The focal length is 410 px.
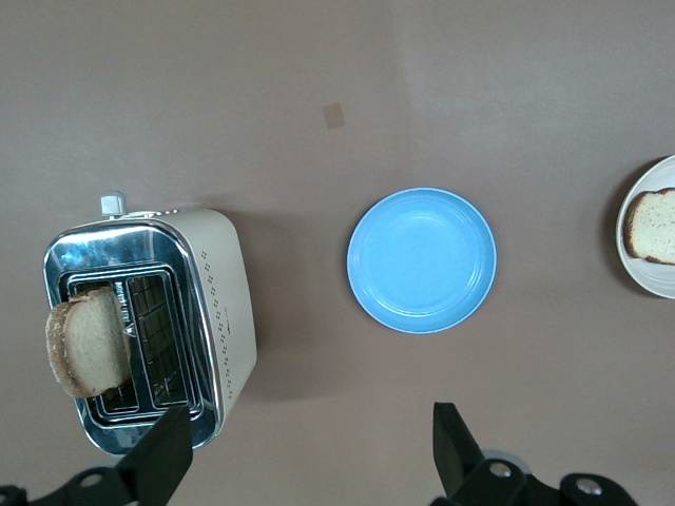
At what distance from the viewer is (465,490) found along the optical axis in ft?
0.316

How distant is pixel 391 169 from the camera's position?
0.547 meters

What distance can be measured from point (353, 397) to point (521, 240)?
0.329m

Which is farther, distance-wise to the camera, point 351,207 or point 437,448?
point 351,207

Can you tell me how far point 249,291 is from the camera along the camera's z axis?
58.0 cm

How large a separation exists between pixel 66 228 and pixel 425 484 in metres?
0.652

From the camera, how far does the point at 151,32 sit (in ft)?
1.711

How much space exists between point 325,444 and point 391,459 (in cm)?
10.5

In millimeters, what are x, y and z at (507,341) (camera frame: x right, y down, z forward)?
(241, 120, 587)

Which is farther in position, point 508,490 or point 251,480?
point 251,480

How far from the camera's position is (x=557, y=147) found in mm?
539

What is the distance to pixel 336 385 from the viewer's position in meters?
0.604

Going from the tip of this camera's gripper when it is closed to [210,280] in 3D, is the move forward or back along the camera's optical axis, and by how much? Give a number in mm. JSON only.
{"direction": "forward", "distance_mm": 260}

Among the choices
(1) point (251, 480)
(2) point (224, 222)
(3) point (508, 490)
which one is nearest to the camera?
(3) point (508, 490)

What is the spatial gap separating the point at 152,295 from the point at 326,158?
27.6 centimetres

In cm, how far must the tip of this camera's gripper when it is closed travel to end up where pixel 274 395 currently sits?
47.5

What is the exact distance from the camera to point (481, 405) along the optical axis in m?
0.606

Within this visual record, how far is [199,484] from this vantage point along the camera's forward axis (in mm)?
639

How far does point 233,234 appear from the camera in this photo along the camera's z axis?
533mm

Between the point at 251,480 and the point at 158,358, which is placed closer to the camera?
the point at 158,358

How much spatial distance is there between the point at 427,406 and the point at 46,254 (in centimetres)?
51.8

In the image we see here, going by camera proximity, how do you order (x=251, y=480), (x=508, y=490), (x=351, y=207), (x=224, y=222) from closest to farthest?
(x=508, y=490), (x=224, y=222), (x=351, y=207), (x=251, y=480)

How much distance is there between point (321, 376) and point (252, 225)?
0.242 m

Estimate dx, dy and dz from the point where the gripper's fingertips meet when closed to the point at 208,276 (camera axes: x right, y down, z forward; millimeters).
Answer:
(-126, -43, 256)

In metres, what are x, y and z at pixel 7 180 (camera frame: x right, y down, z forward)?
(-0.458, -0.106, 0.557)

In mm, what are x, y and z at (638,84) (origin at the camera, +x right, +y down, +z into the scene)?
(385, -223, 523)

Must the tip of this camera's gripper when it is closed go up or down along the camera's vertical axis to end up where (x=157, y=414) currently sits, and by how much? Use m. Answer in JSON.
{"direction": "down", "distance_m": 0.101}
